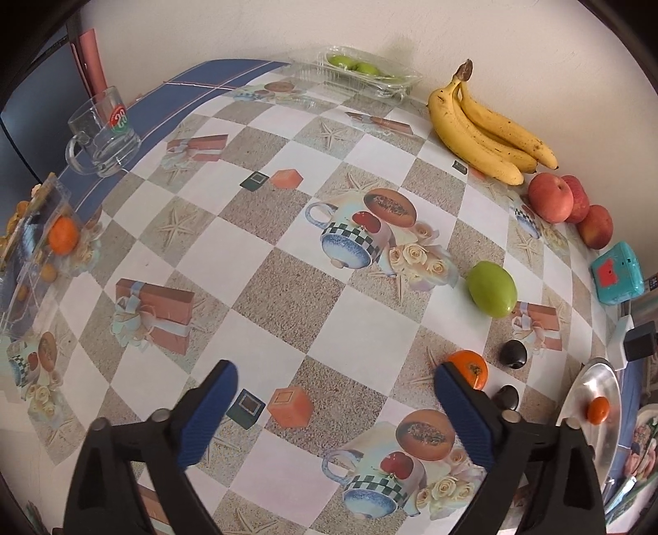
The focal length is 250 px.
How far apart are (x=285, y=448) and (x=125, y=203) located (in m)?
0.298

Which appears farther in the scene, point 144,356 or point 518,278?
point 518,278

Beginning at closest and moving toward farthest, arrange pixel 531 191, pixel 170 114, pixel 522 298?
pixel 522 298 < pixel 531 191 < pixel 170 114

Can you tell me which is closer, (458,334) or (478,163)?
(458,334)

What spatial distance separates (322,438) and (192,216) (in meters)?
0.218

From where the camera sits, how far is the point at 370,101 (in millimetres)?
305

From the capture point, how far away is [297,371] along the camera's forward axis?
0.168 meters

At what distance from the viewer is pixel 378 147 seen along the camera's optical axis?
0.254 meters

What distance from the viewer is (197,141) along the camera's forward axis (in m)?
0.240

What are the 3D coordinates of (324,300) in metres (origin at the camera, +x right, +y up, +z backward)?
(-0.007, -0.008, -0.189)

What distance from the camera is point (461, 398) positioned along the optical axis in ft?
0.255

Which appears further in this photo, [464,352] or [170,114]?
[170,114]

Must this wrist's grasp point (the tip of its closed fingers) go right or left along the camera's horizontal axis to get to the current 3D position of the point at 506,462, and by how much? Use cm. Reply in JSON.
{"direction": "right", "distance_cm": 4.6}

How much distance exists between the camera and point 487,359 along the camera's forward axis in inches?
7.23

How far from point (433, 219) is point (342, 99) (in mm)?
241

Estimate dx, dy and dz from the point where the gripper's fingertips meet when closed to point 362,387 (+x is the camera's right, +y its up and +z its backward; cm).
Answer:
(2.1, -3.4, -3.8)

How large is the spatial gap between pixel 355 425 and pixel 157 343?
16.3cm

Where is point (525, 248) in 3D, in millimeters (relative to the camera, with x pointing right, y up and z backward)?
(224, 48, -230)

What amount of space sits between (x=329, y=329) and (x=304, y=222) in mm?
94

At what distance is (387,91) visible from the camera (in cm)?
24.9

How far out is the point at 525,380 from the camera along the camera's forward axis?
17.8 cm

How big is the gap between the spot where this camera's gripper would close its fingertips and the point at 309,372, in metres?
0.047

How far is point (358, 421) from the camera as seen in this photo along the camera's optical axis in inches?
6.28

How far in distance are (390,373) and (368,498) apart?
0.099 metres

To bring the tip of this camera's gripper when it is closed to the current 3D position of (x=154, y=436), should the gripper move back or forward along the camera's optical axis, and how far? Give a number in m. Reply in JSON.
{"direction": "back", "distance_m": 0.084}

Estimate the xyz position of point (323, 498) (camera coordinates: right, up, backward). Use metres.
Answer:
(-0.007, -0.148, -0.134)

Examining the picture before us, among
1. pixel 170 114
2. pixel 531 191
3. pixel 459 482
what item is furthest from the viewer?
pixel 170 114
